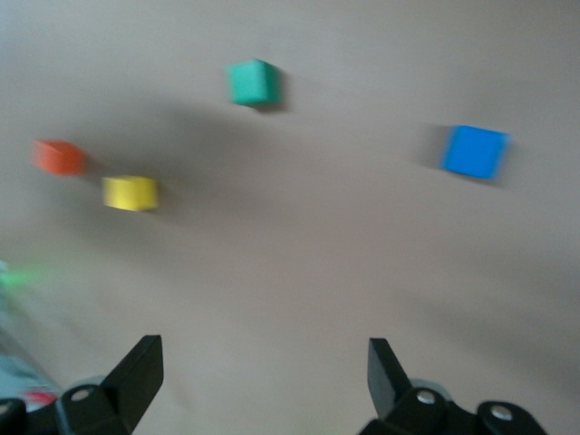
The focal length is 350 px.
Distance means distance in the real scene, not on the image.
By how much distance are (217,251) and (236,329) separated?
144 mm

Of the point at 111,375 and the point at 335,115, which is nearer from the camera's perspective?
the point at 111,375

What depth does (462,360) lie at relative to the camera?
1.548 ft

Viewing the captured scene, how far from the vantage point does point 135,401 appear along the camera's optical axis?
0.405 ft

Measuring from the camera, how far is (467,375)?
474mm

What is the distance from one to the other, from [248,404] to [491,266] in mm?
481

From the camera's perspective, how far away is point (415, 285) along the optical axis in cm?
47.6

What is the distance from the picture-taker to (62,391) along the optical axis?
2.895 ft

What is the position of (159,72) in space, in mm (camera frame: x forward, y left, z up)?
(568, 217, 239)

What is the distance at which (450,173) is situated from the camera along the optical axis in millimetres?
431

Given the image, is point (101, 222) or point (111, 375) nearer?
point (111, 375)

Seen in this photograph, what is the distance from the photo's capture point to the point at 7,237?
83.6 cm

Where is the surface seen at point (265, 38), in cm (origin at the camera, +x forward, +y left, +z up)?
(48.7, 3.7, 25.2)

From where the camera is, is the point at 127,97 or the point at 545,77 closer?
the point at 545,77

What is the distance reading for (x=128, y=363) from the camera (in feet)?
0.408

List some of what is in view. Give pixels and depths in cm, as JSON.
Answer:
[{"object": "yellow cube", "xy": [131, 191], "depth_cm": 58.2}, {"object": "orange cube", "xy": [59, 157], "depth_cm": 63.4}]

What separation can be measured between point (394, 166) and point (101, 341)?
73.2 centimetres

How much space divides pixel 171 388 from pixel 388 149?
0.632 metres
